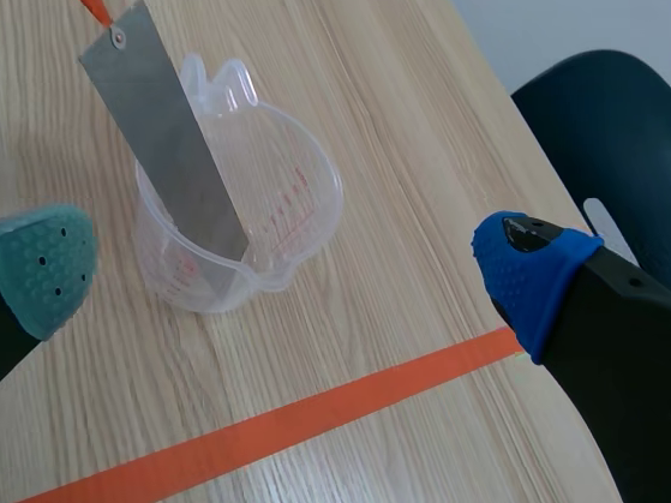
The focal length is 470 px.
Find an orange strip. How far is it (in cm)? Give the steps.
Location: (161, 474)
Opposite edges: (263, 414), (276, 451)
Size in the image = sqrt((276 - 263)^2 + (451 - 414)^2) = 39 px
Physical size: about 1.9 cm
Depth = focal length * physical size / size in the image = 470 * 1.9 / 39 = 22.9 cm
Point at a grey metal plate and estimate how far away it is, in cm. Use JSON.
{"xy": [135, 78], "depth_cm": 17.7}
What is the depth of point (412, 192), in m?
0.384
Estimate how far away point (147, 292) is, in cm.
25.3
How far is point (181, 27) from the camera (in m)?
0.359
